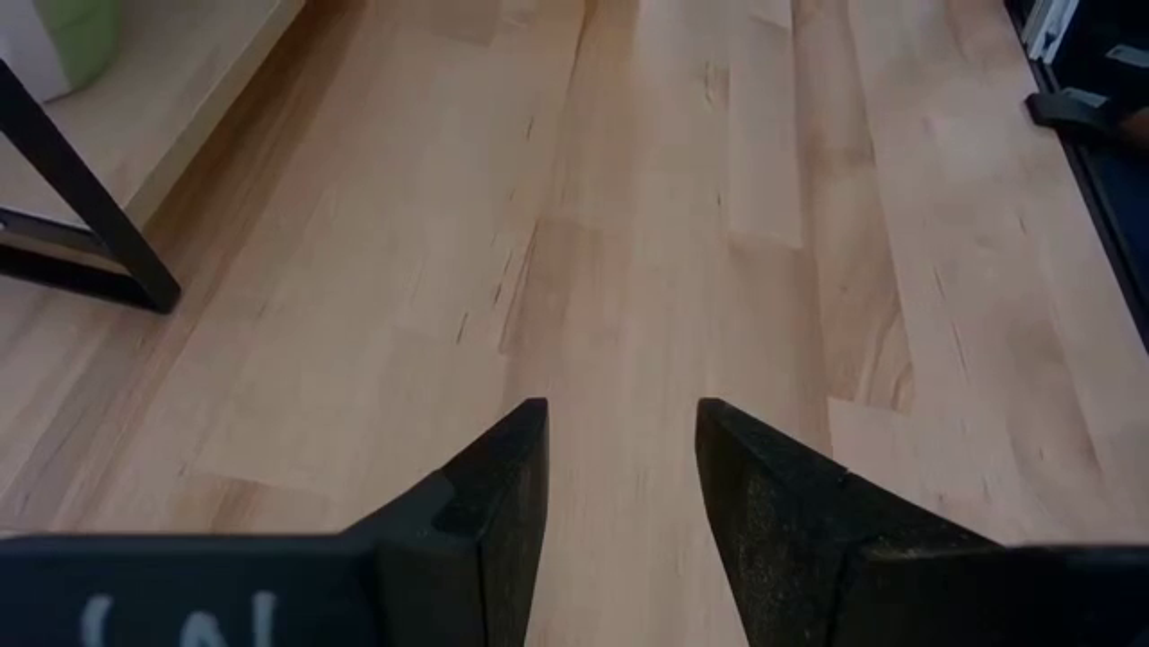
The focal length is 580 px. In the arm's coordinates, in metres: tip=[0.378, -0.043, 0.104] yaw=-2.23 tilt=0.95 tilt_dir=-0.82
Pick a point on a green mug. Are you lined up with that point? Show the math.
Green mug: at (58, 33)
Where the gripper would land if lowered vertically: (540, 556)
Gap right in the image: about -0.166 m
Gap up in the image: about 0.127 m
Image right, in the arm's axes = (cos(yaw), sin(yaw)) = (cos(-2.23), sin(-2.23)) = (-0.612, -0.790)
Image up, in the arm's axes = (-sin(yaw), cos(yaw)) = (0.790, -0.612)
Move = gap right * image right + gap up * image up = -0.166 * (-0.612, -0.790) + 0.127 * (0.790, -0.612) = (0.202, 0.053) m
Goal = tip + move = (0.378, -0.043) + (0.202, 0.053) = (0.580, 0.010) m
Length of the move = sqrt(0.202^2 + 0.053^2) = 0.209 m
Lined up (within 0.02 m)? 0.209 >= 0.02, so no
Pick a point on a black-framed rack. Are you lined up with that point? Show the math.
Black-framed rack: at (146, 288)
Where the gripper would land if lowered vertically: (540, 556)
Gap right in the image: about -0.141 m
Gap up in the image: about 0.073 m
Image right, in the arm's axes = (cos(yaw), sin(yaw)) = (cos(-2.23), sin(-2.23)) = (-0.612, -0.790)
Image up, in the arm's axes = (-sin(yaw), cos(yaw)) = (0.790, -0.612)
Move = gap right * image right + gap up * image up = -0.141 * (-0.612, -0.790) + 0.073 * (0.790, -0.612) = (0.144, 0.067) m
Goal = tip + move = (0.378, -0.043) + (0.144, 0.067) = (0.522, 0.024) m
Length of the move = sqrt(0.144^2 + 0.067^2) = 0.159 m
Lined up (within 0.02 m)? 0.159 >= 0.02, so no
